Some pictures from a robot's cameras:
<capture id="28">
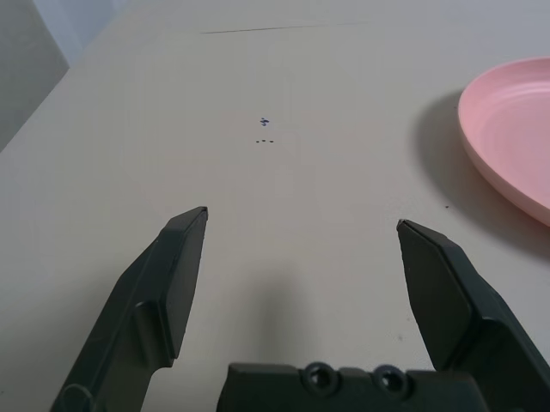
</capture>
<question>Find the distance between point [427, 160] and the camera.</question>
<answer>22.6 centimetres</answer>
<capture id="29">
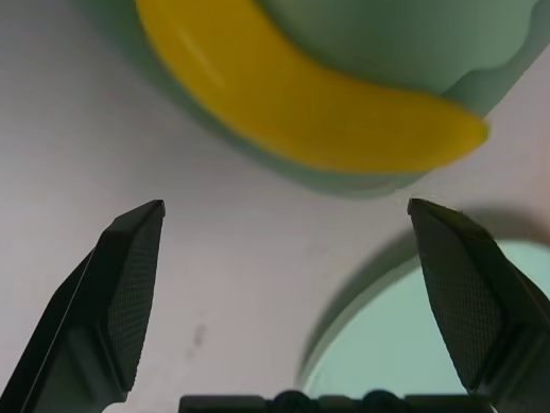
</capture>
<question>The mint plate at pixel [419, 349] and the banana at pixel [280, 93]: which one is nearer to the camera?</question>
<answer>the banana</answer>
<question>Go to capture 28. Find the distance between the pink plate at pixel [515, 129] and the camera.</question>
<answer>23.3 centimetres</answer>
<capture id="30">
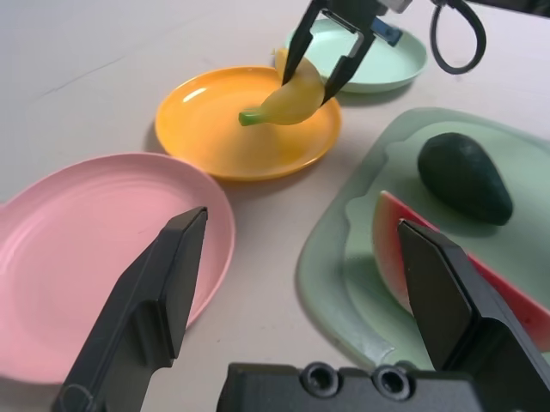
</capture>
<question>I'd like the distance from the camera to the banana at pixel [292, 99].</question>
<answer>31.8 centimetres</answer>
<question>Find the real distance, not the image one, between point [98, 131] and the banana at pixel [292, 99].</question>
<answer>22.7 centimetres</answer>
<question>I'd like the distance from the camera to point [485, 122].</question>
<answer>39.1 centimetres</answer>
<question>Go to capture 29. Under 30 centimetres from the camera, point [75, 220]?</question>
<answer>yes</answer>
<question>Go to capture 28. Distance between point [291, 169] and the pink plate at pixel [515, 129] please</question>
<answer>15.7 centimetres</answer>
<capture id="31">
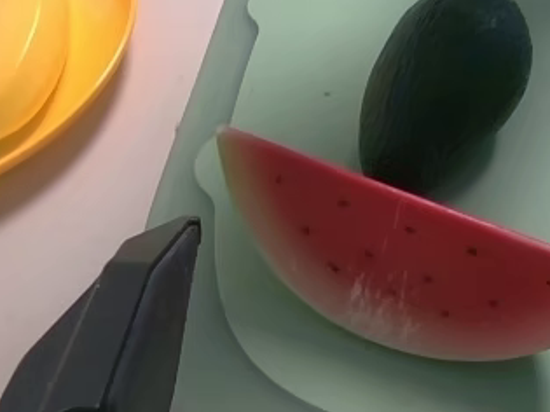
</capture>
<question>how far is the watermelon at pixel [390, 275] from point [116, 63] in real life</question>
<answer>16.7 centimetres</answer>
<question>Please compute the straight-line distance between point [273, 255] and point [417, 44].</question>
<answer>9.7 centimetres</answer>
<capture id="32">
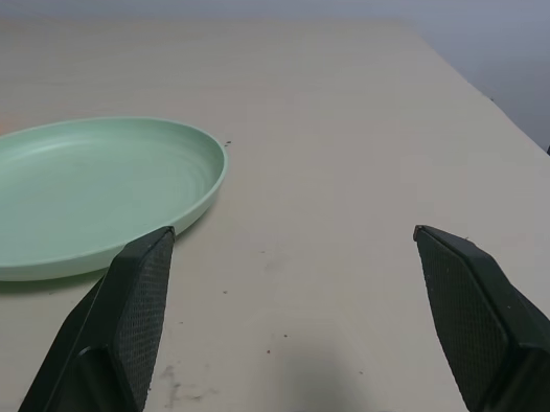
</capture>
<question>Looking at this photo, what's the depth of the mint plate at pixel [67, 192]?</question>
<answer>29.3 centimetres</answer>
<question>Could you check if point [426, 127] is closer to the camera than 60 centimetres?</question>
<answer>yes</answer>
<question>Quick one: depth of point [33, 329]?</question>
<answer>19.6 centimetres</answer>
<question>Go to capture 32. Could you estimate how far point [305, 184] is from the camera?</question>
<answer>31.3 centimetres</answer>
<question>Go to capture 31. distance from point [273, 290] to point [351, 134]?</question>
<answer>8.1 centimetres</answer>
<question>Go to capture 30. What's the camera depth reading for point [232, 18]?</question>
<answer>57.2 centimetres</answer>
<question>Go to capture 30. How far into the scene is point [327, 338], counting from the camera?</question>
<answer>23.3 centimetres</answer>
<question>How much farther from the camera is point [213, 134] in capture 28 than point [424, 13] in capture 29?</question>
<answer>7.5 centimetres</answer>
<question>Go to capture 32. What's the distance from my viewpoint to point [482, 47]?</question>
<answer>81.5 centimetres</answer>
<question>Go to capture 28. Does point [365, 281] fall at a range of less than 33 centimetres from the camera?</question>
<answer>yes</answer>
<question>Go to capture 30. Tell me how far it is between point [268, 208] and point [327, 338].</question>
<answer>12.6 centimetres</answer>
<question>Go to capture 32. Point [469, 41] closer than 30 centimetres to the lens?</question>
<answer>no</answer>
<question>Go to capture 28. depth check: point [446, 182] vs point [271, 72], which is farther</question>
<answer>point [271, 72]</answer>
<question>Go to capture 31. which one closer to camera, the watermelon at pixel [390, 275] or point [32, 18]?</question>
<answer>the watermelon at pixel [390, 275]</answer>
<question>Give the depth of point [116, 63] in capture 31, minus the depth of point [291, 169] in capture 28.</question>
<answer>8.0 centimetres</answer>
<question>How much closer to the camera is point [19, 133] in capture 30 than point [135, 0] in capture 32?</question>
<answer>37.0 centimetres</answer>
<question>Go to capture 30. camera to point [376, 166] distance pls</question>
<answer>34.5 centimetres</answer>
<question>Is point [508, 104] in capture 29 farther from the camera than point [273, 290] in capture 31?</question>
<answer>no</answer>
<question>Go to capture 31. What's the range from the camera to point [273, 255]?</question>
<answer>22.6 centimetres</answer>
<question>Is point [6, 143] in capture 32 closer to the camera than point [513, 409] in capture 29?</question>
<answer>no</answer>
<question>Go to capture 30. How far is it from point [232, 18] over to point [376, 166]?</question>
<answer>40.0 centimetres</answer>
